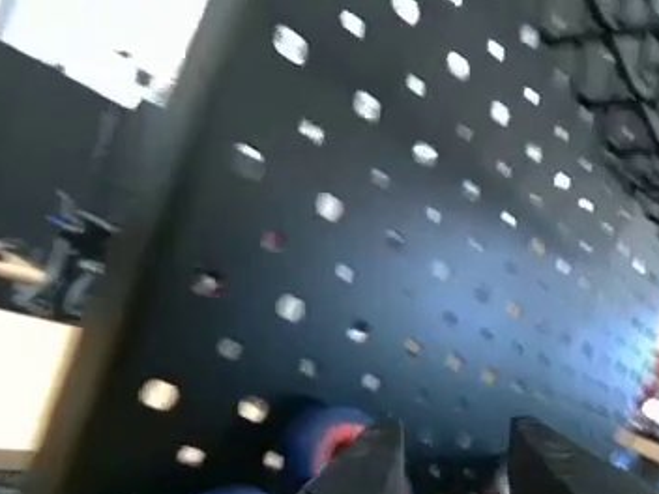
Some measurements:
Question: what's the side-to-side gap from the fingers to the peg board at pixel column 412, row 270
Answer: left: 1.1 cm

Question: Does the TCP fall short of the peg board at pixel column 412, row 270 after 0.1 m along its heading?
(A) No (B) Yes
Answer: A

